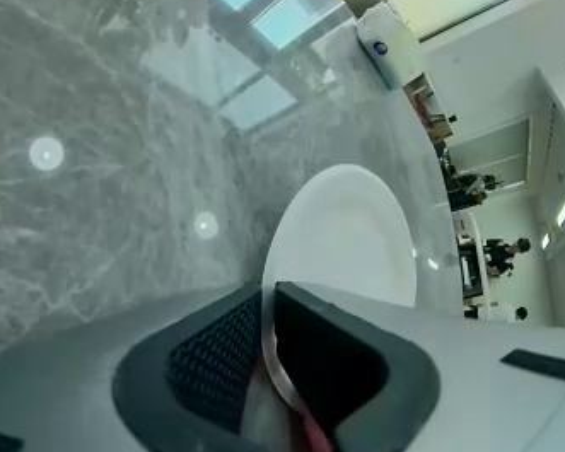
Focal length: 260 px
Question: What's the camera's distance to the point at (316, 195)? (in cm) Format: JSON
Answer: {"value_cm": 14.7}

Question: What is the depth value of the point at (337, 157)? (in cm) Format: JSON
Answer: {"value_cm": 19.9}

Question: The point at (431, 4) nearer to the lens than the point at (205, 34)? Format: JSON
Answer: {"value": false}

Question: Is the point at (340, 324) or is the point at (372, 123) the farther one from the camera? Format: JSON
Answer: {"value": "point at (372, 123)"}

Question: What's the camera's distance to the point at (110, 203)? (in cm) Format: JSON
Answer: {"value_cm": 7.2}

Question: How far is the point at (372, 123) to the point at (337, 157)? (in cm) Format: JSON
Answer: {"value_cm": 13.9}

